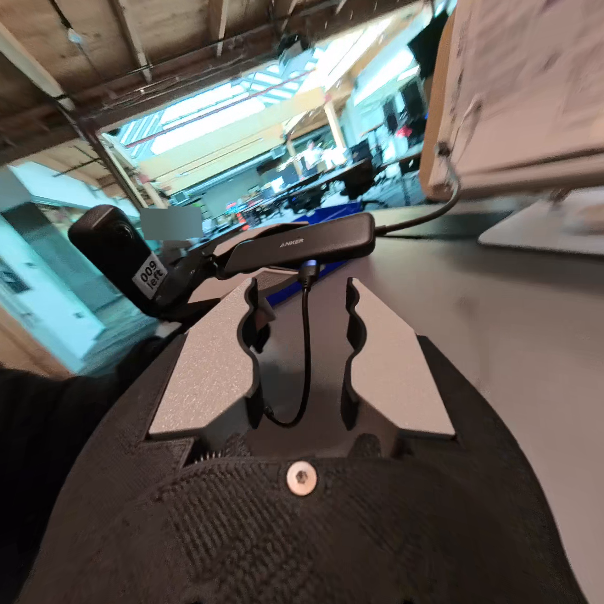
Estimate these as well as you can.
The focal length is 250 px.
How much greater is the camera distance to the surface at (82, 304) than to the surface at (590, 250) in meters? Roughly 4.34 m
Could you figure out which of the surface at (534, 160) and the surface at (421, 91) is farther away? The surface at (421, 91)
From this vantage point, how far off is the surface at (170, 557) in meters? Roughly 0.04 m
